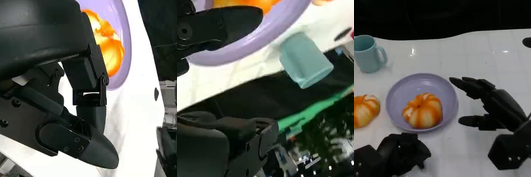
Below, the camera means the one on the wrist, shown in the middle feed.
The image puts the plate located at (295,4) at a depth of 34 cm.
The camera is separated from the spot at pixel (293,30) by 46 cm.
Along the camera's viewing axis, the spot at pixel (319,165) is 447 cm out.
